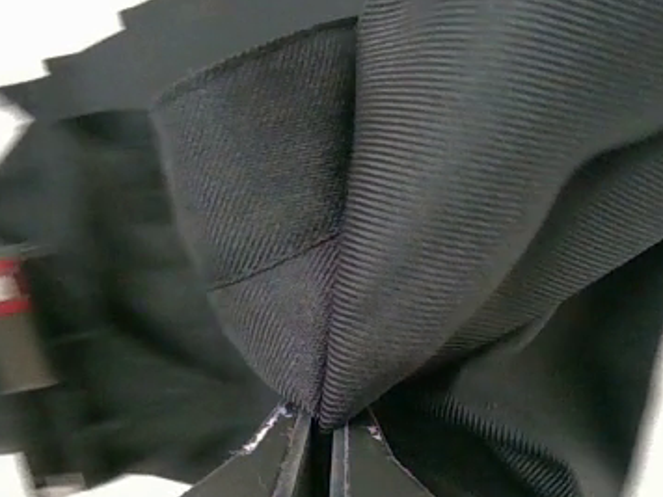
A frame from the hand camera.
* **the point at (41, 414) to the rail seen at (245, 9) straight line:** not in the image
* **the point at (425, 30) camera range:** 0.12 m
* **real distance the point at (108, 337) to the point at (397, 419):** 0.19 m
* **clothing position in the image:** (505, 161)
